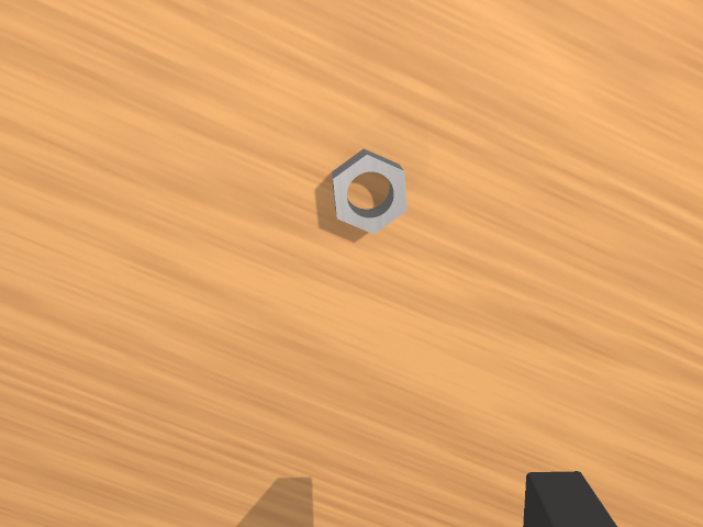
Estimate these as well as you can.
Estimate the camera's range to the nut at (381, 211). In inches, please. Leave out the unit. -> 6.8
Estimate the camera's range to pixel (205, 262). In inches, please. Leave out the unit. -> 7.1
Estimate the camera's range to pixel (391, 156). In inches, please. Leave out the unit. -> 6.9
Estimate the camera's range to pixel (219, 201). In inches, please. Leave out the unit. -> 6.9
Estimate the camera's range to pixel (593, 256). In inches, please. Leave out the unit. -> 7.3
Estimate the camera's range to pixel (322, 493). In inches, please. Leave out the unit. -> 7.9
